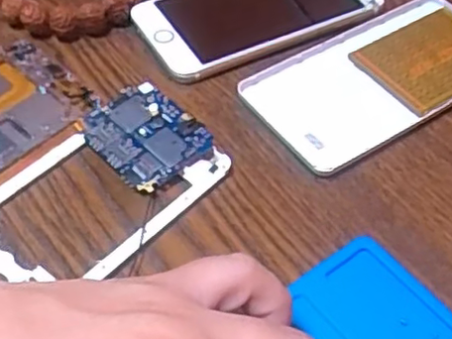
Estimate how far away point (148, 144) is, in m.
0.30
